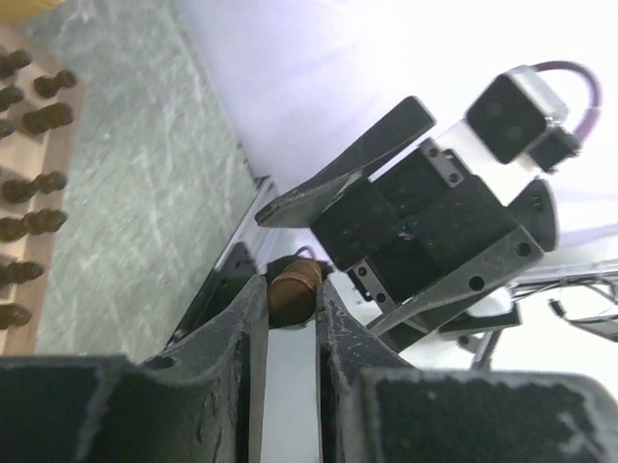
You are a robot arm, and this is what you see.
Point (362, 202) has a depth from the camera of 25.7 centimeters.
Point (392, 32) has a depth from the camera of 60.4 centimeters.
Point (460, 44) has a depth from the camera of 59.8 centimeters.
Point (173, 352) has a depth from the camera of 8.0 centimeters.
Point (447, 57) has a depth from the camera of 60.9 centimeters.
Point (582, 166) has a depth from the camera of 67.3 centimeters.
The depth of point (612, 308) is 71.4 centimeters.
